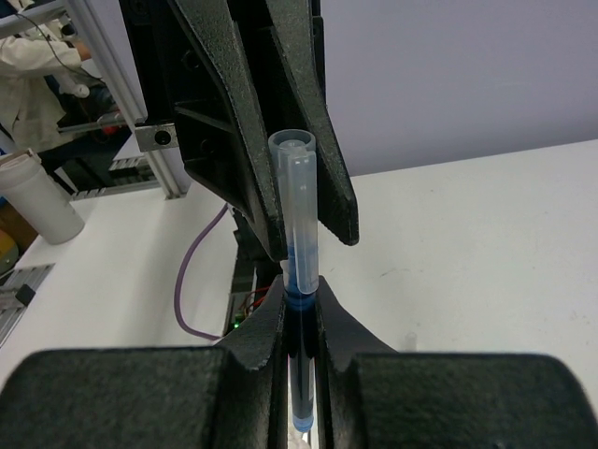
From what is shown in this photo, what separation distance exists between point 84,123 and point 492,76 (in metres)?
1.341

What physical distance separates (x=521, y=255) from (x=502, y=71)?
0.346m

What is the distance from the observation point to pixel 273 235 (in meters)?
0.089

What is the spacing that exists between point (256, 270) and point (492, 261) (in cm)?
36.1

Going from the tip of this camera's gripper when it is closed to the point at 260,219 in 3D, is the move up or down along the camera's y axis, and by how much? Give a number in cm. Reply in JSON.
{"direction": "up", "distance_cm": 2.1}

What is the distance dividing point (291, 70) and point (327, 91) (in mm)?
617

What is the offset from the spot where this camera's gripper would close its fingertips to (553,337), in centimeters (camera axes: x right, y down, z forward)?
(30.2, 11.2, 29.2)

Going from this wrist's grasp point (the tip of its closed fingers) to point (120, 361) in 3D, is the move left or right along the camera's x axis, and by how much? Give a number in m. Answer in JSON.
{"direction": "left", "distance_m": 0.016}

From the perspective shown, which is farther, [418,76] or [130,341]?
[418,76]

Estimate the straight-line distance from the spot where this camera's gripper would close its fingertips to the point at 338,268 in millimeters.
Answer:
440

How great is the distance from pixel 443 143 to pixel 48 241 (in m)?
0.852

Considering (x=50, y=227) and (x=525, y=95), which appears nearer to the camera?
(x=525, y=95)

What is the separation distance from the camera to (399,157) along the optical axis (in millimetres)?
774

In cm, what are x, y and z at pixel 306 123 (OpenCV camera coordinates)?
(0.0, -2.8, 9.5)

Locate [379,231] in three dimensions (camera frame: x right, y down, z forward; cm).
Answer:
(12.5, 0.2, 62.6)

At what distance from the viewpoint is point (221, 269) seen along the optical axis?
62.0cm

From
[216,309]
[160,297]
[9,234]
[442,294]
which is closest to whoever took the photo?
[442,294]

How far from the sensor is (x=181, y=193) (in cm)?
81.8

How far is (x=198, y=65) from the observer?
0.114m

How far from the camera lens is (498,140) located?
2.451 feet

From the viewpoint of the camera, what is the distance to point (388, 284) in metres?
0.543

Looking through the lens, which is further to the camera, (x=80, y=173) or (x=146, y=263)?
(x=80, y=173)

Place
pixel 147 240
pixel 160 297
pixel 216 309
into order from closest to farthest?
pixel 216 309 → pixel 160 297 → pixel 147 240

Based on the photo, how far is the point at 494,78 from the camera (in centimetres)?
66.2

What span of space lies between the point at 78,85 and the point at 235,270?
1086 mm

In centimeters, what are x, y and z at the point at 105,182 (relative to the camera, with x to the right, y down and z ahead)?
(-105.9, -24.9, 191.8)

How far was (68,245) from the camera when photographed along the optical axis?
0.757m
